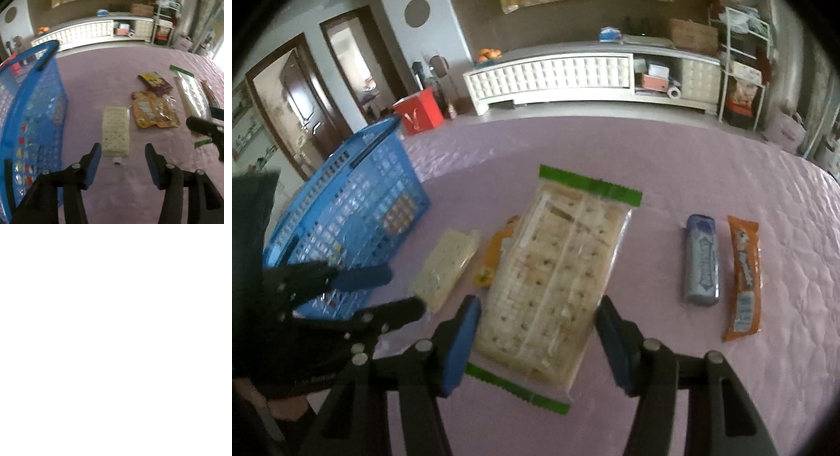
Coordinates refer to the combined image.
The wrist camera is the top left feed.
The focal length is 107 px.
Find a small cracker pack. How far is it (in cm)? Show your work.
Location: (115, 130)
Edges: (115, 164), (116, 106)
Apparent size = √((116 − 115)² + (164 − 106)²) = 58 px
Actual size ≈ 9.1 cm
Distance from the camera = focal length × actual size / apparent size = 107 × 9.1 / 58 = 16.8 cm
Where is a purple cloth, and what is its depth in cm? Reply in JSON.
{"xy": [103, 78], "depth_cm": 23.2}
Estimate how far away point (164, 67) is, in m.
0.271
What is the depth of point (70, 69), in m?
0.251
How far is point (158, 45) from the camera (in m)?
1.283
